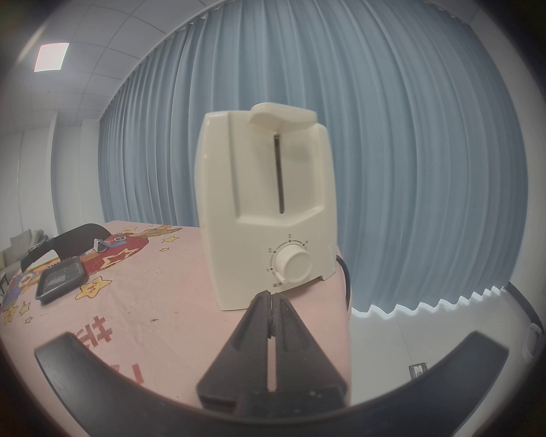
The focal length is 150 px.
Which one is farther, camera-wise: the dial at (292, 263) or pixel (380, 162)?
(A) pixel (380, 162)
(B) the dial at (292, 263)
A
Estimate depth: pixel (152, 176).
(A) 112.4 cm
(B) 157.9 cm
A
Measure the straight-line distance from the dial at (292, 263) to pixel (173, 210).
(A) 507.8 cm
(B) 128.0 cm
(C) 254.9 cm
B
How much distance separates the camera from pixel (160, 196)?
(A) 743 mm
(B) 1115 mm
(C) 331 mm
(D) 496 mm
B
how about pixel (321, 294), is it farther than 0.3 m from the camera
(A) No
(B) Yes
A
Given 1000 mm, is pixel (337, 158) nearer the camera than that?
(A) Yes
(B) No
A
